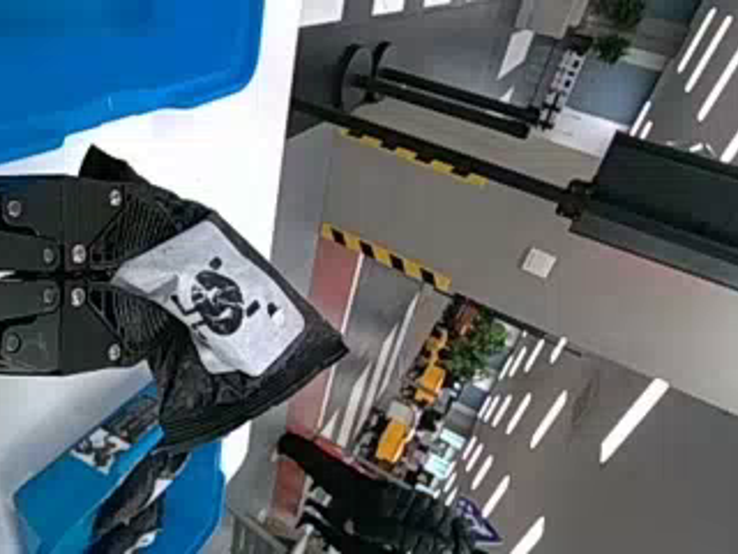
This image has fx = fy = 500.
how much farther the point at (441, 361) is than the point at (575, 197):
7.74 metres.
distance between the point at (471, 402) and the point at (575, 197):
8.41 metres.
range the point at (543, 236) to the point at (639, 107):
8.55 metres.
